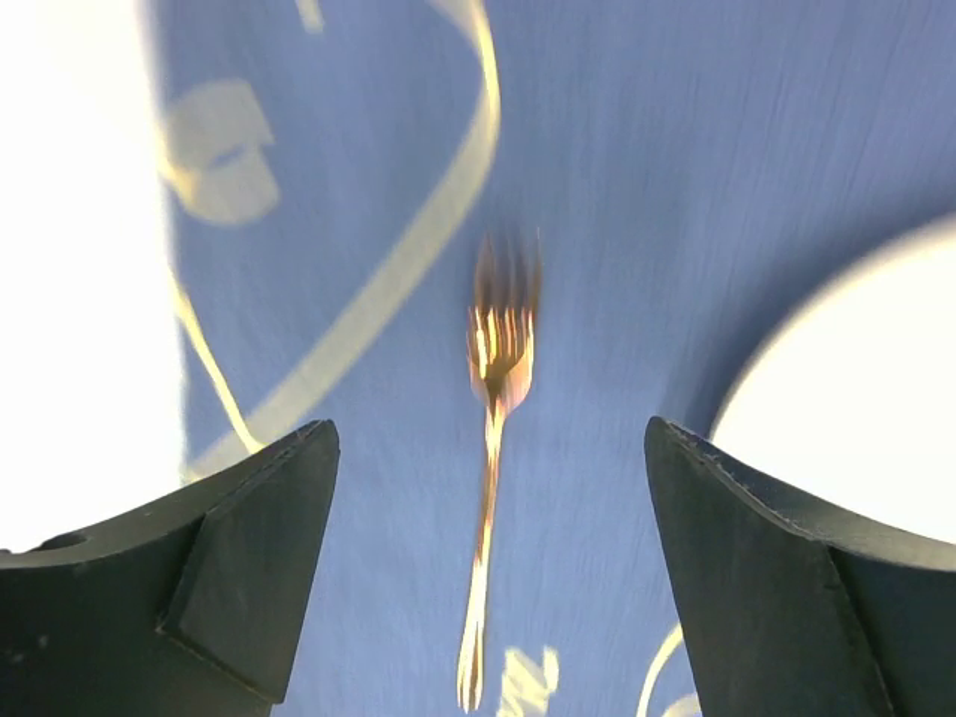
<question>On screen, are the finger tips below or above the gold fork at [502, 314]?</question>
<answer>Below</answer>
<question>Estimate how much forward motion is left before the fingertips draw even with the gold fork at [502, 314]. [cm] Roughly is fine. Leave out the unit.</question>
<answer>7</answer>
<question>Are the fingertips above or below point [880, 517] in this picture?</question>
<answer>Above</answer>
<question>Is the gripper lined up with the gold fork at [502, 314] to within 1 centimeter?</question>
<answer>No</answer>
